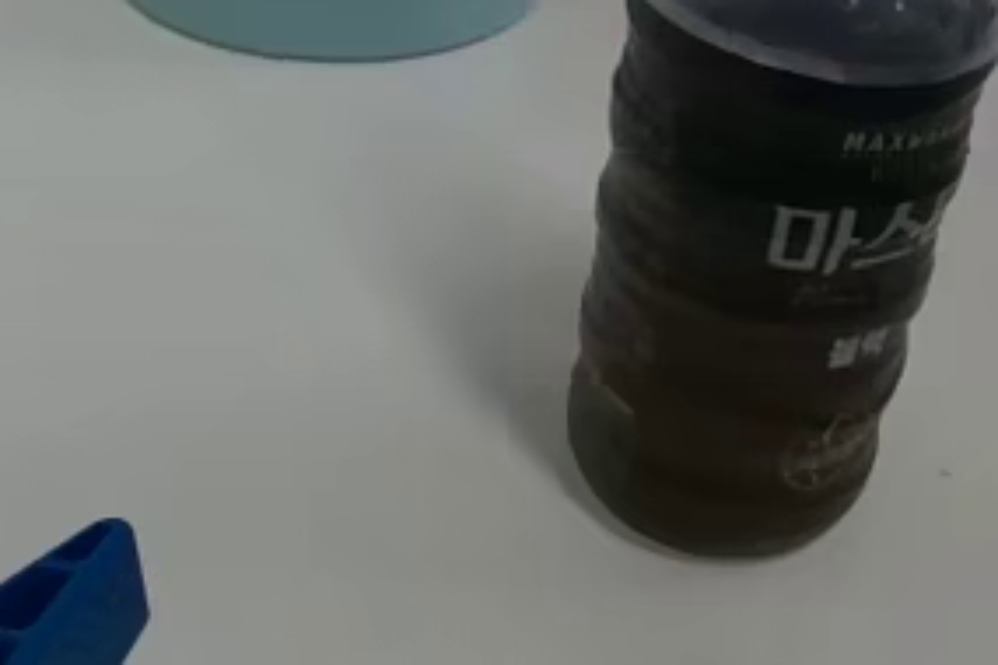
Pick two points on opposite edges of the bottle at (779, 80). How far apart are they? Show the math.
True size ≈ 6.2 cm
Endpoints: (623, 59), (970, 107)
Apparent size = √((970 - 623)² + (107 - 59)²) = 350 px
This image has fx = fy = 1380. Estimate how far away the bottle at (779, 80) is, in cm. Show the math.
Depth = focal length · true size / apparent size = 1380 · 6.2 / 350 = 24.4 cm
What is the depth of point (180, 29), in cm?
44.2
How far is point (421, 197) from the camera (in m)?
0.39
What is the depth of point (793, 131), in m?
0.23
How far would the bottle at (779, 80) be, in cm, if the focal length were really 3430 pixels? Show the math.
Depth = focal length · true size / apparent size = 3430 · 6.2 / 350 = 60.8 cm
